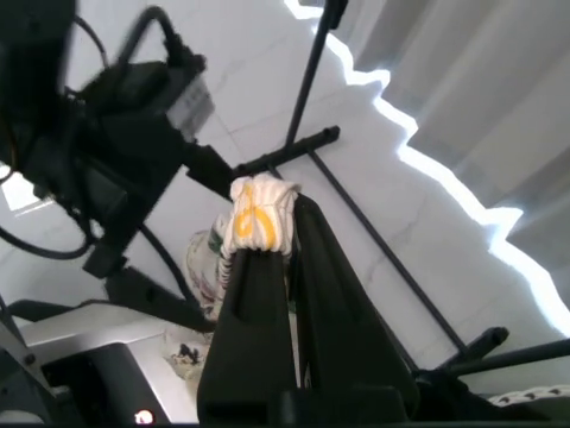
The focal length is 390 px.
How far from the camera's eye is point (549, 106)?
0.964 m

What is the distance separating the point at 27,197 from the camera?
936mm

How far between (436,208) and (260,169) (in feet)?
1.750

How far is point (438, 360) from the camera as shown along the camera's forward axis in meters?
0.972

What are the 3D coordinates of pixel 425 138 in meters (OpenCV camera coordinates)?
(0.436, -0.237, 1.246)

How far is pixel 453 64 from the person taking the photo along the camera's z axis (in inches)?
44.43

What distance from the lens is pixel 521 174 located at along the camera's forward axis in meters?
1.081

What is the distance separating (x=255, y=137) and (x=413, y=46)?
1.807 ft

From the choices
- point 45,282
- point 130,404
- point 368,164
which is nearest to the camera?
point 130,404

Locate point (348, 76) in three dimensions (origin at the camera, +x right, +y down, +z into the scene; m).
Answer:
(0.216, -0.479, 1.361)

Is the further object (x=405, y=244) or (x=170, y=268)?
(x=405, y=244)

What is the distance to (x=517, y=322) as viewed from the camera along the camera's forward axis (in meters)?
1.054

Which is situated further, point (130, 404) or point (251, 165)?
point (251, 165)

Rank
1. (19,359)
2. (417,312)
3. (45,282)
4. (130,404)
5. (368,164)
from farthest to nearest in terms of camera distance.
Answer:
(368,164), (417,312), (45,282), (130,404), (19,359)

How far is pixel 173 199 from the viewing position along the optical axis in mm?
1023

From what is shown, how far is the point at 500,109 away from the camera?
1062 mm

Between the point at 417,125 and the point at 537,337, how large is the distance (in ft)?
2.250

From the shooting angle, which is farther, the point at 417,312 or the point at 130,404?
the point at 417,312

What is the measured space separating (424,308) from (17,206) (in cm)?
108.2

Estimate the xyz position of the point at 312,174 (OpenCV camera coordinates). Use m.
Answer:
(0.078, -0.119, 1.157)

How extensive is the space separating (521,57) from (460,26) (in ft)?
0.613

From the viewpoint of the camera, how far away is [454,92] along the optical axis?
1.132 meters

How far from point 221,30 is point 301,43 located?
29.2 cm
